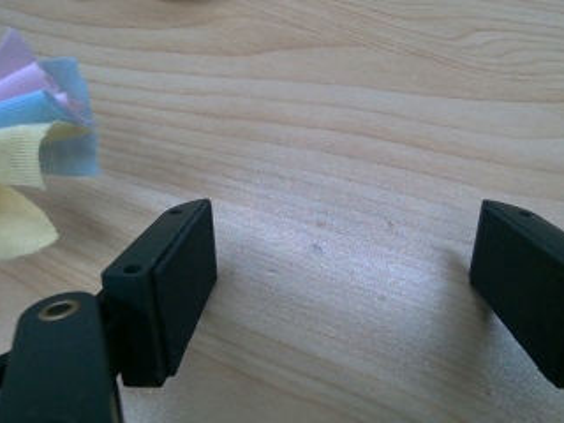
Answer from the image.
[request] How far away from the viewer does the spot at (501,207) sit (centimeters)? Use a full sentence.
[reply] The spot at (501,207) lies at roughly 7.9 centimeters from the camera.
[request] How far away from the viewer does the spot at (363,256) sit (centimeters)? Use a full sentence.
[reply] The spot at (363,256) lies at roughly 10.4 centimeters from the camera.
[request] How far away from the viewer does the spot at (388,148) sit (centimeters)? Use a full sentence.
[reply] The spot at (388,148) lies at roughly 12.1 centimeters from the camera.
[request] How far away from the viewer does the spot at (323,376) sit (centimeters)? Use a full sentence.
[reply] The spot at (323,376) lies at roughly 9.1 centimeters from the camera.
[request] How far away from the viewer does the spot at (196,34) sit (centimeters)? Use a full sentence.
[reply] The spot at (196,34) lies at roughly 15.4 centimeters from the camera.
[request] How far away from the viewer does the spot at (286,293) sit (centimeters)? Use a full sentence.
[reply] The spot at (286,293) lies at roughly 10.1 centimeters from the camera.
